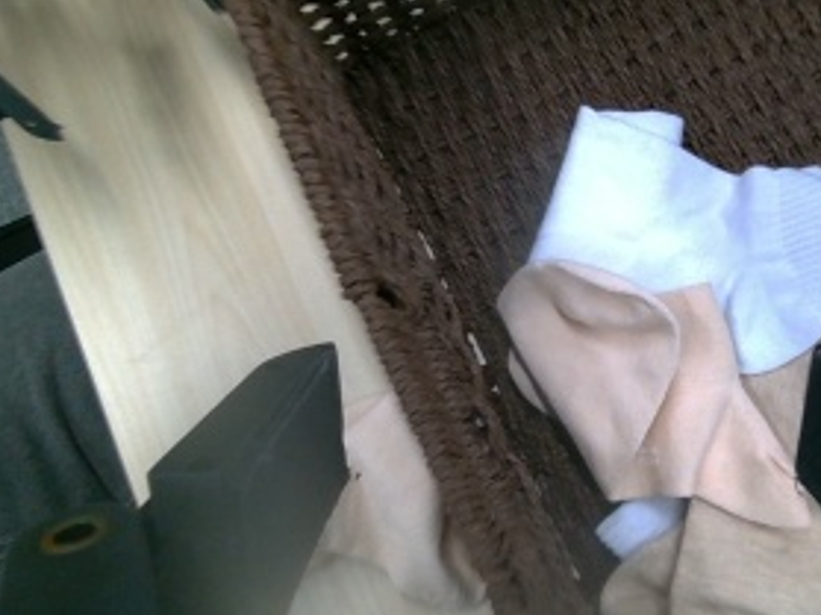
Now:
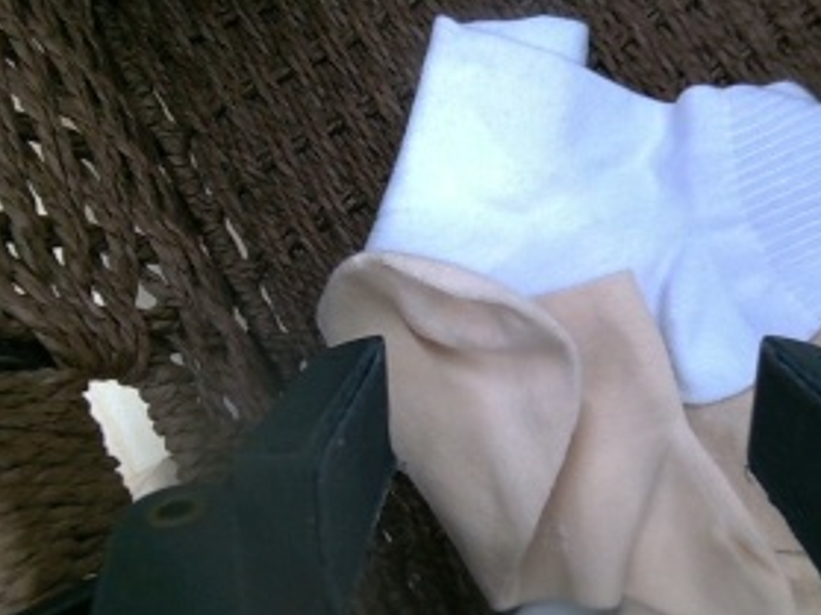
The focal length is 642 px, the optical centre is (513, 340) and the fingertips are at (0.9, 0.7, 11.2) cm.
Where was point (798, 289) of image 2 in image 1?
[818, 303]
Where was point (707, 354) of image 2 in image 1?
[756, 341]
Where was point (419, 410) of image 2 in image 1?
[565, 365]
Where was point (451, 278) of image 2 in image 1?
[603, 278]
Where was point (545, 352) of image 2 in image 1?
[659, 329]
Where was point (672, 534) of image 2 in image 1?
[728, 454]
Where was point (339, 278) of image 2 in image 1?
[522, 275]
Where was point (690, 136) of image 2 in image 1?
[750, 199]
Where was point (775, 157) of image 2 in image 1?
[807, 217]
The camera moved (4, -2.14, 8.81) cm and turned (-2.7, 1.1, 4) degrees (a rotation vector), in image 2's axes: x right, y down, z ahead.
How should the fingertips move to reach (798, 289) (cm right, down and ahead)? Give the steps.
In image 1: (818, 303)
Lens distortion: small
Corrected for the turn = (818, 303) rotated by (2.7, -1.1, -4) degrees = (800, 252)
Shift in y = 252 − 289 = -37 px
Pixels from centre = 252 − 340 = -88 px
Depth = (focal length × move down − pixels from centre × move ahead) ÷ shift = (642 × (-2.14) − (-88) × 8.81) ÷ (-37) = (-1373.88 − (-775.28)) ÷ (-37) = -598.6 ÷ (-37) = 16.2 cm
Right of the camera = (x − centre x) × depth ÷ focal length = (798 − 513) × 16.2 ÷ 642 = 7.2 cm
Down from the camera = (y − centre y) × depth ÷ focal length = (289 − 340) × 16.2 ÷ 642 = -1.3 cm
Offset = (right, down, depth) − fingertips = (7.2, -1.3, 16.2) − (0.9, 0.7, 11.2) = (6.3, -2.0, 5.0) cm
Between the fingers? no
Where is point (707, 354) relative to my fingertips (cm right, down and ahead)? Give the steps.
In image 1: (756, 341)
Lens distortion: small
Corrected for the turn = (756, 341) rotated by (2.7, -1.1, -4) degrees = (741, 294)
Shift in y = 294 − 354 = -60 px
Pixels from centre = 294 − 340 = -46 px
Depth = (focal length × move down − pixels from centre × move ahead) ÷ shift = (642 × (-2.14) − (-46) × 8.81) ÷ (-60) = (-1373.88 − (-405.26)) ÷ (-60) = -968.62 ÷ (-60) = 16.1 cm
Right of the camera = (x − centre x) × depth ÷ focal length = (707 − 513) × 16.1 ÷ 642 = 4.9 cm
Down from the camera = (y − centre y) × depth ÷ focal length = (354 − 340) × 16.1 ÷ 642 = 0.4 cm
Offset = (right, down, depth) − fingertips = (4.9, 0.4, 16.1) − (0.9, 0.7, 11.2) = (4.0, -0.3, 4.9) cm
Between the fingers? no
